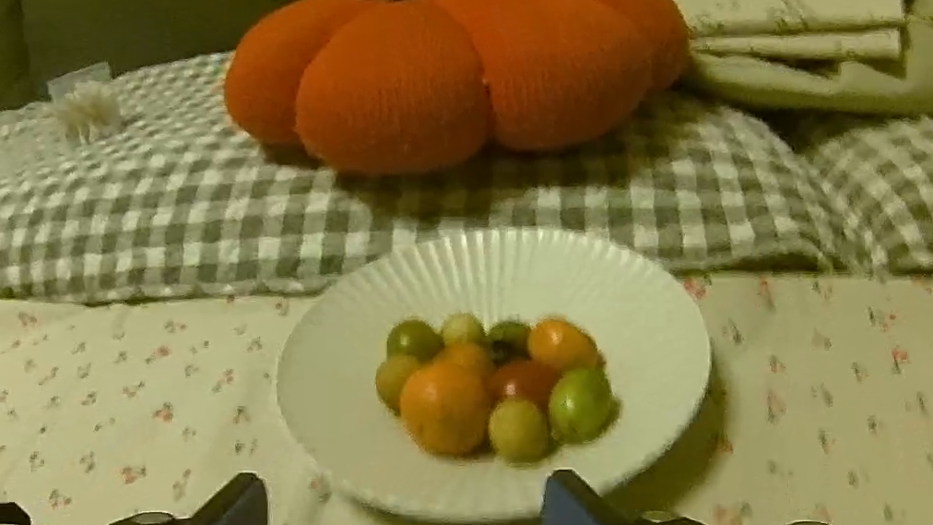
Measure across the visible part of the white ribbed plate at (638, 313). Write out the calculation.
True size ~ 20.5 cm
Edge pixels: (277, 376), (707, 376)
Size in the image = 707 - 277 = 430 px
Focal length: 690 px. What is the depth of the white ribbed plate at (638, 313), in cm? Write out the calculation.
Distance from the camera = focal length * true size / size in the image = 690 * 20.5 / 430 = 32.9 cm
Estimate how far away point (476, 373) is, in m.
0.306
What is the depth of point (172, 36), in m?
0.927
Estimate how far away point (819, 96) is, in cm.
47.7
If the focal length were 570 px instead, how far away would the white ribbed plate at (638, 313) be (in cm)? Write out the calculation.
Distance from the camera = focal length * true size / size in the image = 570 * 20.5 / 430 = 27.2 cm
